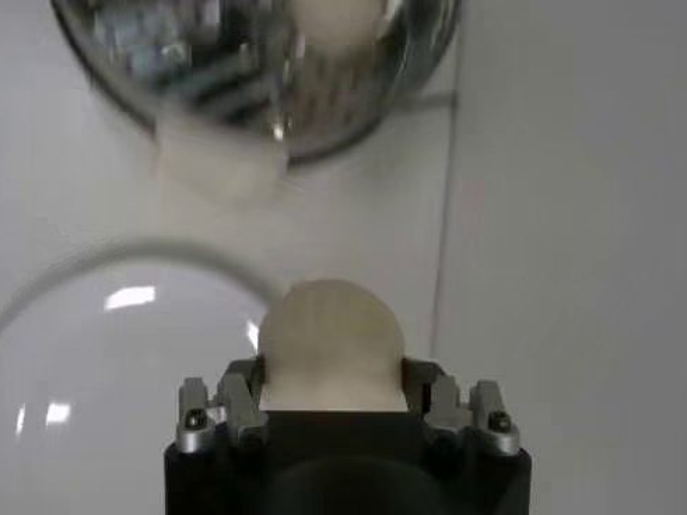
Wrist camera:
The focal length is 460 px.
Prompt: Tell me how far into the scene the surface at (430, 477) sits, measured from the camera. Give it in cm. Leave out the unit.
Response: 13.5

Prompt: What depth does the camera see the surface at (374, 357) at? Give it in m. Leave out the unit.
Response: 0.224

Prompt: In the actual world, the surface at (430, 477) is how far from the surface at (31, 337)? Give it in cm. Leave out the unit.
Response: 41.3

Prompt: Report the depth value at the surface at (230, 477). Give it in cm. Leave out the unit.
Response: 12.9

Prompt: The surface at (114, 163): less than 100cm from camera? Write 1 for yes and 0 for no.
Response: 1

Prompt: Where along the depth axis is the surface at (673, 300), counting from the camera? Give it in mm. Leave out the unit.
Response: 682

